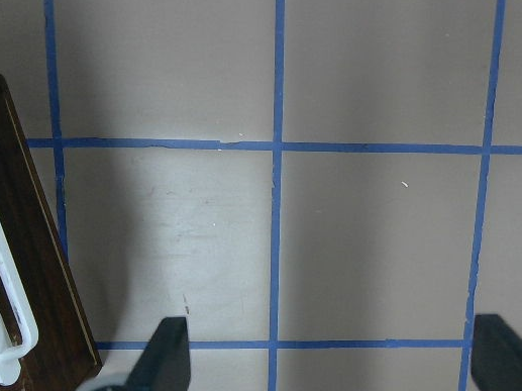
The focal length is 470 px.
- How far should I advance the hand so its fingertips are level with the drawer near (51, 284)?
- approximately 30.9 cm
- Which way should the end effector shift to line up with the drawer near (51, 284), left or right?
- left
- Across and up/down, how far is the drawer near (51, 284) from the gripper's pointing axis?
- left 27.1 cm, then down 10.3 cm
